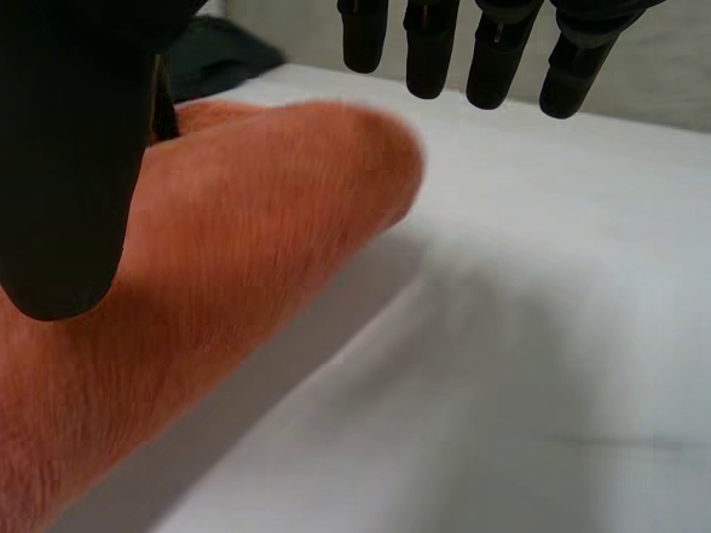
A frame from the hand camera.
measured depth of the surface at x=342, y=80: 69 centimetres
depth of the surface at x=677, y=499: 14 centimetres
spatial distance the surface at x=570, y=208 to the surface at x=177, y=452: 27 centimetres
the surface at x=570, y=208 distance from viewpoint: 31 centimetres
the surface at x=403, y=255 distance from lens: 25 centimetres
